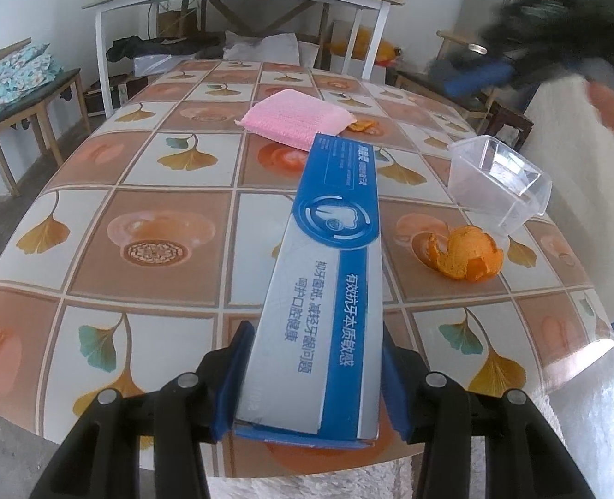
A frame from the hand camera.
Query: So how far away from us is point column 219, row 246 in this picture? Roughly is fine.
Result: 17 centimeters.
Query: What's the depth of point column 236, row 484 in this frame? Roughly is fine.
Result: 8 centimeters.
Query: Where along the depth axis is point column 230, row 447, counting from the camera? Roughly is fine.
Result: 9 centimeters.
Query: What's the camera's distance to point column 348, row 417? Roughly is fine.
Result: 8 centimeters.
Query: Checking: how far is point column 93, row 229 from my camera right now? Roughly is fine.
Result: 15 centimeters.
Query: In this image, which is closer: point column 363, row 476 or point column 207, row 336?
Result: Point column 363, row 476.
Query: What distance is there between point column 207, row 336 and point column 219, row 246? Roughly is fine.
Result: 6 centimeters.
